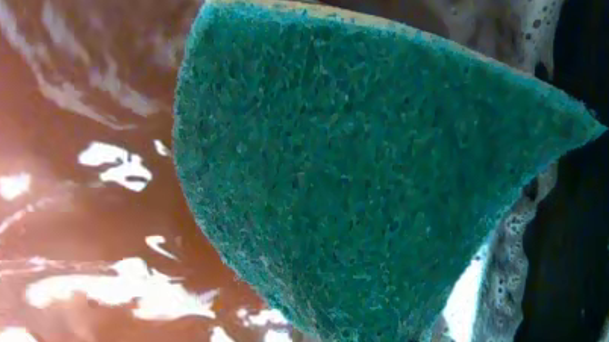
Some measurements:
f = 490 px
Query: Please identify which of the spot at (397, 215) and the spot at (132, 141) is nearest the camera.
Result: the spot at (397, 215)
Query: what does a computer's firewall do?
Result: filters network traffic
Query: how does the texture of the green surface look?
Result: rough and fibrous
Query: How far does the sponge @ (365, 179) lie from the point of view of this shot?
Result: roughly 7.3 cm
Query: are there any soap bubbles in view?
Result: yes, near the right side
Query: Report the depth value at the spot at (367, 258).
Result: roughly 7.5 cm
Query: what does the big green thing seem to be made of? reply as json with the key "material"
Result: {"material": "synthetic scouring fiber"}
